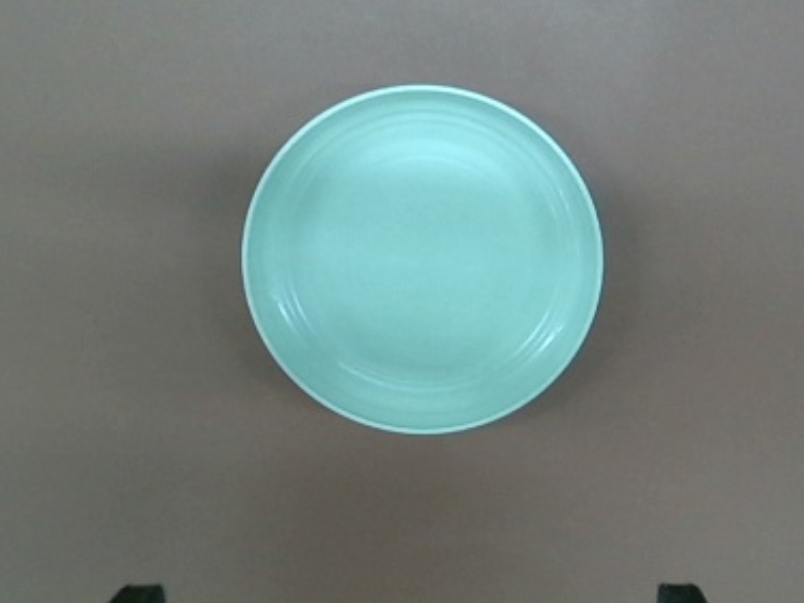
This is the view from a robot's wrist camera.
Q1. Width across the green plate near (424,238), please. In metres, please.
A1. 0.196 metres.

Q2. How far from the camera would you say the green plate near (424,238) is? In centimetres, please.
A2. 47.0 centimetres.

